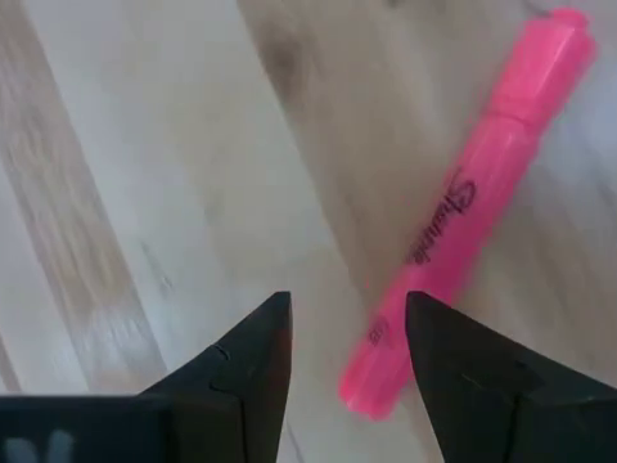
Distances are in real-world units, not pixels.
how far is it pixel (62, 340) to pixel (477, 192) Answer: 187 millimeters
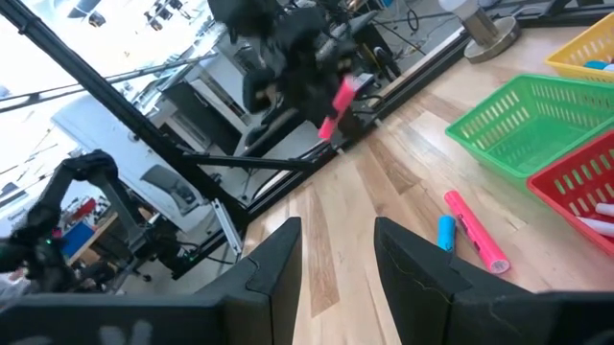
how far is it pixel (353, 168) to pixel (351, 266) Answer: 258 millimeters
